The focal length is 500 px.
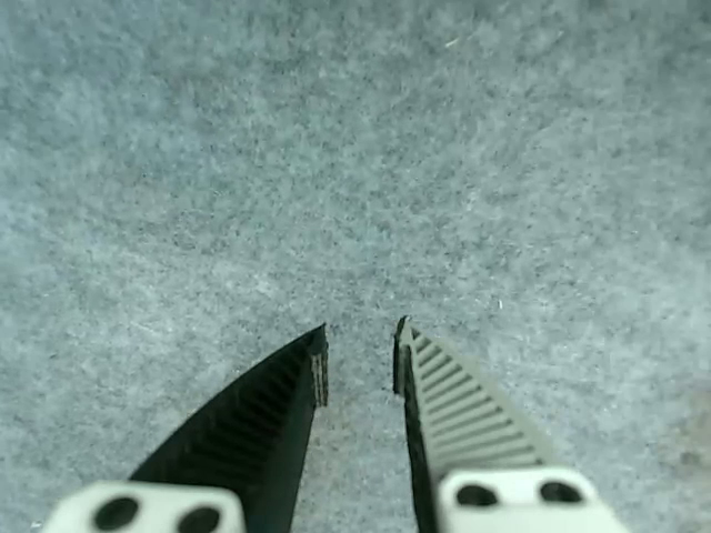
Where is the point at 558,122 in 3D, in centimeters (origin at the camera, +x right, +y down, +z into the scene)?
(5.1, -3.6, 12.8)

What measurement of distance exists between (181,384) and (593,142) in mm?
138

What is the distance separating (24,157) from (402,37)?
0.102m

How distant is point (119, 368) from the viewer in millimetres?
156

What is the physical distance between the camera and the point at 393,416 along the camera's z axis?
0.530 feet

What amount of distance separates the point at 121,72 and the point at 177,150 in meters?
0.022

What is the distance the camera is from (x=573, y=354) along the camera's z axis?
0.503ft

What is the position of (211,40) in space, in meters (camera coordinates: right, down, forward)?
(-0.034, -0.054, 0.121)

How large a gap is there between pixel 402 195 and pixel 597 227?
0.054 meters

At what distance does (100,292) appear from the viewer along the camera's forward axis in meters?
0.146

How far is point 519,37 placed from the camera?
0.395ft

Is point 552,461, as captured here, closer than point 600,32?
Yes

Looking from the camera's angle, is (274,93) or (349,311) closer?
(274,93)

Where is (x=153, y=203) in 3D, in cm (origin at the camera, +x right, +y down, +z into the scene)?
(-5.5, -1.7, 13.6)

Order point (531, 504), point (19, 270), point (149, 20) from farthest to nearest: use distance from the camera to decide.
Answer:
1. point (19, 270)
2. point (149, 20)
3. point (531, 504)

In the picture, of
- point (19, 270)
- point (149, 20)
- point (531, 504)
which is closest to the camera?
point (531, 504)

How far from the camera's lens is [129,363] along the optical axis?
155mm

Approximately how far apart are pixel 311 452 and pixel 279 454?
85 mm

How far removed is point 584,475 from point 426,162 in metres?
0.121

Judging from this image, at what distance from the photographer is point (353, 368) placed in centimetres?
15.5

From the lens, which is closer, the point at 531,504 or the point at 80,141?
the point at 531,504

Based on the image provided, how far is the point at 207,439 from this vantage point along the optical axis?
3.47 inches

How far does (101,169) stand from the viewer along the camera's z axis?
0.436 ft
